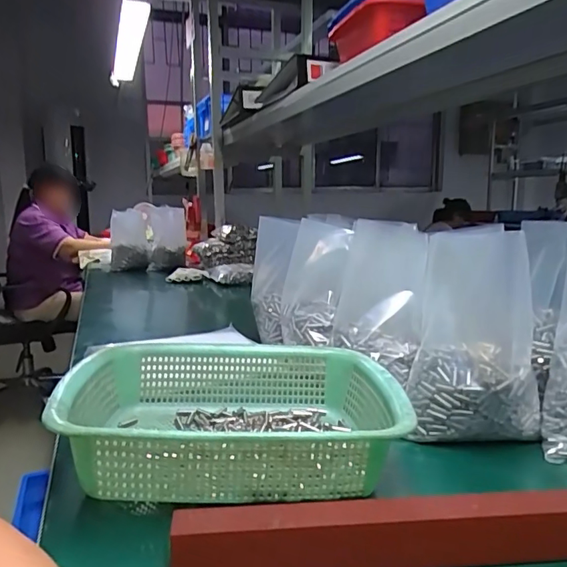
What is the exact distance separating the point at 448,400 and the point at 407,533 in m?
0.201

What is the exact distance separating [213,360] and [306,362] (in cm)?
10.6

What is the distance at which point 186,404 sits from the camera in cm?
56.3

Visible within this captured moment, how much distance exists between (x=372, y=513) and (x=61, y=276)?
7.057 ft

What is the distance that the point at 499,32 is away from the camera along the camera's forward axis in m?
0.571

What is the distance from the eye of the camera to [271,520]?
0.322 m

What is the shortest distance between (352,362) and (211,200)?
1.344 m

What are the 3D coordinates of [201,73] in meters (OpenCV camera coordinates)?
(-0.274, -0.704, 1.677)

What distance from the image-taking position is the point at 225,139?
5.237 feet

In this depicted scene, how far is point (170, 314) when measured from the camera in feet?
5.140

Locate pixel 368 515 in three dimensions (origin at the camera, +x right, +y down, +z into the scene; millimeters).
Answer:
(56, 153, 330)

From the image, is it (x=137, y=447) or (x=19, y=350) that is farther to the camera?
(x=19, y=350)

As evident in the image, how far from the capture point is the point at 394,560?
12.96 inches

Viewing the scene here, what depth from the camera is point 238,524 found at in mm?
320

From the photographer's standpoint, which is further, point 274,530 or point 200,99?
point 200,99

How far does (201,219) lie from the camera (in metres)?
1.956

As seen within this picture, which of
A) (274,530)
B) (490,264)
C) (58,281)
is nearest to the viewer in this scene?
(274,530)

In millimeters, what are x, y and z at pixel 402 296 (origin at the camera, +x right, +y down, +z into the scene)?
(139, 15, 582)

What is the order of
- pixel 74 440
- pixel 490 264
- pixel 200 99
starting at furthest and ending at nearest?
pixel 200 99 → pixel 490 264 → pixel 74 440

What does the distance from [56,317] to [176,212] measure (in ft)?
3.037

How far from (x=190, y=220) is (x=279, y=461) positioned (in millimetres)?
1711

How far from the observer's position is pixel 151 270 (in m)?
1.722

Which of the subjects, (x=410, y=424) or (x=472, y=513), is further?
(x=410, y=424)
